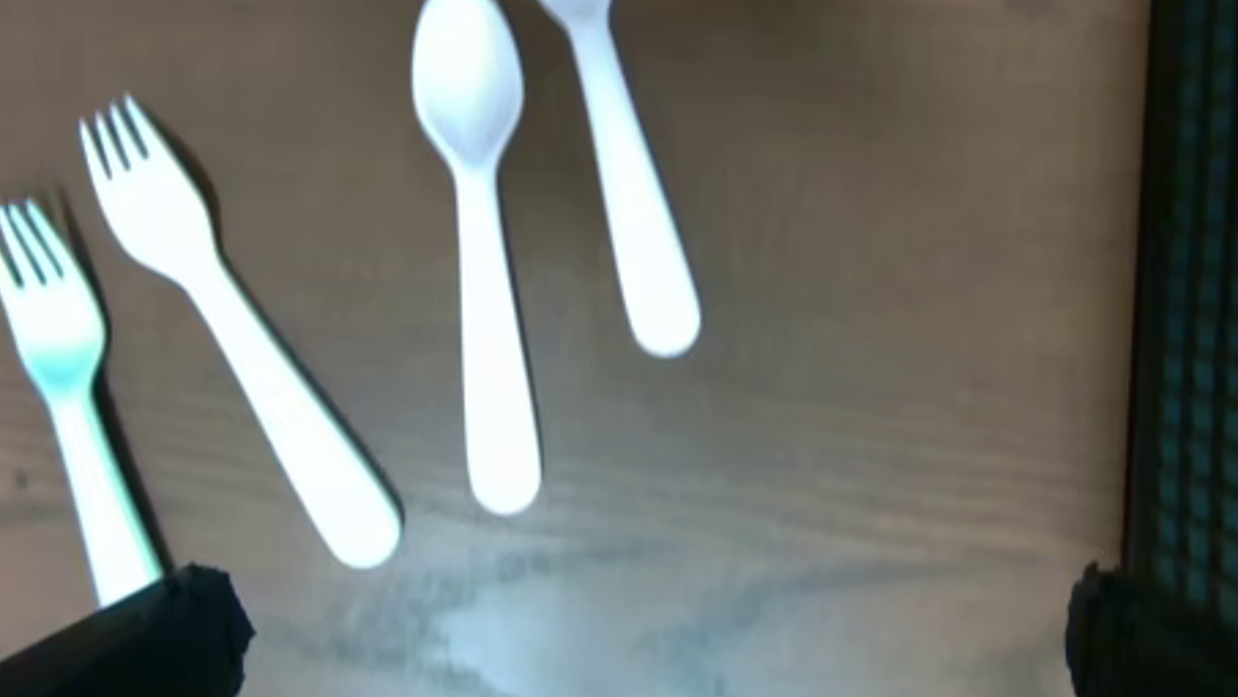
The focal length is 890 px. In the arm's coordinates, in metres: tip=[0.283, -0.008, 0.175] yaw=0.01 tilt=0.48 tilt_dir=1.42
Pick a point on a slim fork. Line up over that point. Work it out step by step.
Slim fork: at (42, 285)
Where the gripper would land: (596, 419)
Gap right in the image ≈ -0.168 m
Gap up in the image ≈ 0.041 m
Image right, in the arm's axes = (cos(yaw), sin(yaw)) = (cos(0.01), sin(0.01)) = (1.000, 0.010)
Image up, in the arm's axes = (-sin(yaw), cos(yaw)) = (-0.010, 1.000)
Move = gap right × image right + gap up × image up = -0.168 × (1.000, 0.010) + 0.041 × (-0.010, 1.000) = (-0.168, 0.039) m
Goal = tip + move = (0.283, -0.008) + (-0.168, 0.039) = (0.115, 0.031) m
Distance to move = √((-0.168)² + 0.039²) = 0.172 m
Already lined up (within 0.02 m)? 0.172 ≥ 0.02, so no
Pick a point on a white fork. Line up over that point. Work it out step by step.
White fork: at (151, 198)
Where the gripper would land: (596, 419)
Gap right in the image ≈ -0.133 m
Gap up in the image ≈ 0.067 m
Image right, in the arm's axes = (cos(yaw), sin(yaw)) = (cos(0.01), sin(0.01)) = (1.000, 0.010)
Image up, in the arm's axes = (-sin(yaw), cos(yaw)) = (-0.010, 1.000)
Move = gap right × image right + gap up × image up = -0.133 × (1.000, 0.010) + 0.067 × (-0.010, 1.000) = (-0.134, 0.066) m
Goal = tip + move = (0.283, -0.008) + (-0.134, 0.066) = (0.149, 0.058) m
Distance to move = √((-0.134)² + 0.066²) = 0.149 m
Already lined up (within 0.02 m)? 0.149 ≥ 0.02, so no
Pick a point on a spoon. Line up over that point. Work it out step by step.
Spoon: at (465, 72)
Where the gripper would land: (596, 419)
Gap right in the image ≈ -0.041 m
Gap up in the image ≈ 0.106 m
Image right, in the arm's axes = (cos(yaw), sin(yaw)) = (cos(0.01), sin(0.01)) = (1.000, 0.010)
Image up, in the arm's axes = (-sin(yaw), cos(yaw)) = (-0.010, 1.000)
Move = gap right × image right + gap up × image up = -0.041 × (1.000, 0.010) + 0.106 × (-0.010, 1.000) = (-0.042, 0.106) m
Goal = tip + move = (0.283, -0.008) + (-0.042, 0.106) = (0.241, 0.098) m
Distance to move = √((-0.042)² + 0.106²) = 0.114 m
Already lined up (within 0.02 m)? 0.114 ≥ 0.02, so no
